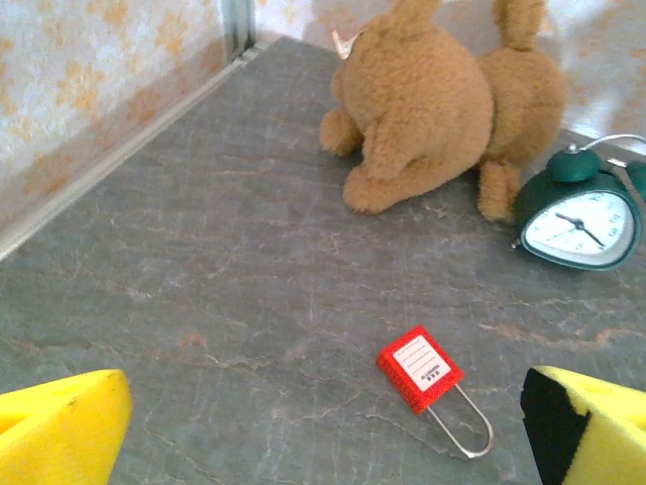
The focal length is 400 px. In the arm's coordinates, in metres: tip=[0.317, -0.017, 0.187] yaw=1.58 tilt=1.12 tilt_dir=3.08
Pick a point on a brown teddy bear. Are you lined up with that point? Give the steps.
Brown teddy bear: at (433, 96)
Spot straight below the gripper: below the image
Offset right in the image ≈ 0.089 m
Offset up in the image ≈ 0.231 m
Image right, in the arm's axes = (cos(yaw), sin(yaw)) = (cos(1.58), sin(1.58)) = (-0.009, 1.000)
Image up, in the arm's axes = (-sin(yaw), cos(yaw)) = (-1.000, -0.009)
Move = offset right · image right + offset up · image up = 0.089 · (-0.009, 1.000) + 0.231 · (-1.000, -0.009) = (-0.232, 0.087) m
New position = tip + move = (0.317, -0.017) + (-0.232, 0.087) = (0.085, 0.070) m
Length of the move = √((-0.232)² + 0.087²) = 0.248 m
Lined up (within 0.02 m)? 0.248 ≥ 0.02, so no
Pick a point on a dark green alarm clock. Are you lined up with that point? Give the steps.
Dark green alarm clock: at (579, 216)
Spot straight below the gripper: below the image
Offset right in the image ≈ 0.222 m
Offset up in the image ≈ 0.180 m
Image right, in the arm's axes = (cos(yaw), sin(yaw)) = (cos(1.58), sin(1.58)) = (-0.009, 1.000)
Image up, in the arm's axes = (-sin(yaw), cos(yaw)) = (-1.000, -0.009)
Move = offset right · image right + offset up · image up = 0.222 · (-0.009, 1.000) + 0.180 · (-1.000, -0.009) = (-0.182, 0.220) m
New position = tip + move = (0.317, -0.017) + (-0.182, 0.220) = (0.135, 0.203) m
Length of the move = √((-0.182)² + 0.220²) = 0.286 m
Lined up (within 0.02 m)? 0.286 ≥ 0.02, so no
